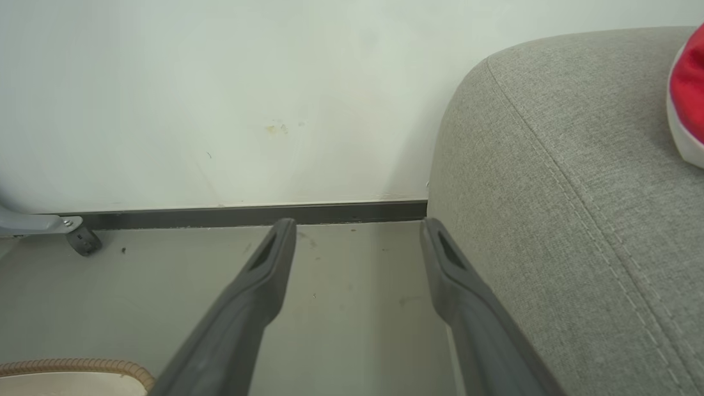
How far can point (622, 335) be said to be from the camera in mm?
104

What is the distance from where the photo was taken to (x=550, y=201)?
0.16 metres

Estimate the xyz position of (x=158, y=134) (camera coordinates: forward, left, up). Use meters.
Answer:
(0.518, 0.308, 0.102)

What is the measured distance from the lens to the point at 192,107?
48.3 centimetres

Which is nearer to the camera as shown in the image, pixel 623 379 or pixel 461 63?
pixel 623 379

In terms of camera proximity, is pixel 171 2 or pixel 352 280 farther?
pixel 352 280

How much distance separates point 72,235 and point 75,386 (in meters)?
0.40

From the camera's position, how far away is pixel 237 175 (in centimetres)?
56.0

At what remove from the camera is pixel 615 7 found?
336 millimetres

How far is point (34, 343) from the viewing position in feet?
1.61

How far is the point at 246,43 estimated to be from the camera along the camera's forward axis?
0.41 meters

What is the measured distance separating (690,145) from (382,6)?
33.7 cm

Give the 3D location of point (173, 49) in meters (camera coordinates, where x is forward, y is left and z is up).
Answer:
(0.430, 0.234, 0.196)

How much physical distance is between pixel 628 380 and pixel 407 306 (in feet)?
1.25

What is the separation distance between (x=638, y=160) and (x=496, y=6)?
11.53 inches

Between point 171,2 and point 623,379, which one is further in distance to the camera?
point 171,2

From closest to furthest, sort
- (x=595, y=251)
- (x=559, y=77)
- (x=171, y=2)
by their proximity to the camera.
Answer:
(x=595, y=251), (x=559, y=77), (x=171, y=2)

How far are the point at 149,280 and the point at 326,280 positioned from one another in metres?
0.33

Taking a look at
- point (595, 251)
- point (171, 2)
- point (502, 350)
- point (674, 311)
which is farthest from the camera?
point (171, 2)

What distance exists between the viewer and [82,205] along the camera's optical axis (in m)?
0.64

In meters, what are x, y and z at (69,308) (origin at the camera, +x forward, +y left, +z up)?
(0.537, 0.493, -0.191)

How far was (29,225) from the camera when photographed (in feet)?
1.99

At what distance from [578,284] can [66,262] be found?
834 mm
